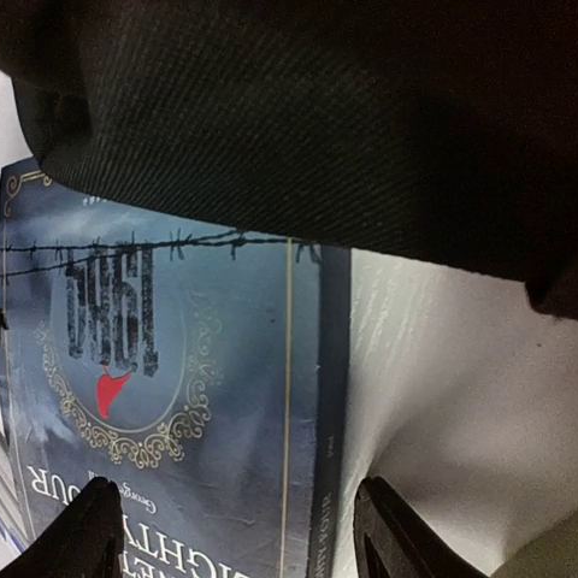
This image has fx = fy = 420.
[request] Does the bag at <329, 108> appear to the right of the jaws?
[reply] yep
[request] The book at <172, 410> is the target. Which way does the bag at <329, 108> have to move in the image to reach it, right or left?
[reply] left
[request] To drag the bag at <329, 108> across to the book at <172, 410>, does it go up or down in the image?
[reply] down
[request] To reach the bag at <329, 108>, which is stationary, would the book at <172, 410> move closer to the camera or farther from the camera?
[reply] closer
